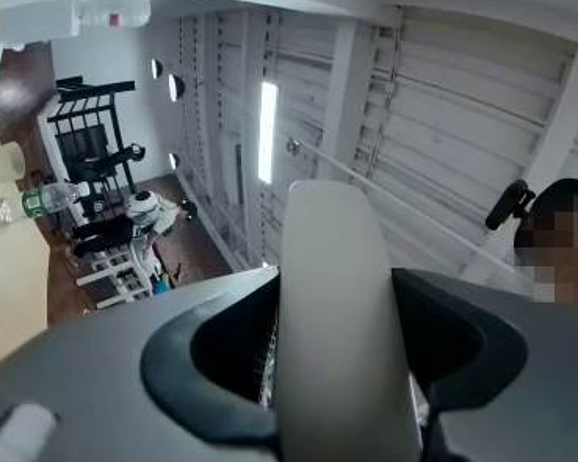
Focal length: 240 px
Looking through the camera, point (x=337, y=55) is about 1552 millimeters away.
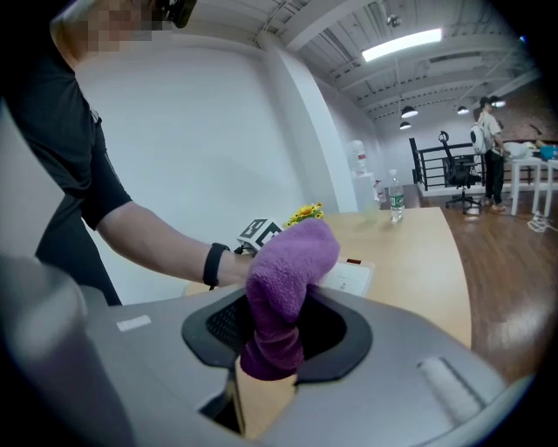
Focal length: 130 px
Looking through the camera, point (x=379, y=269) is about 325 millimeters away.
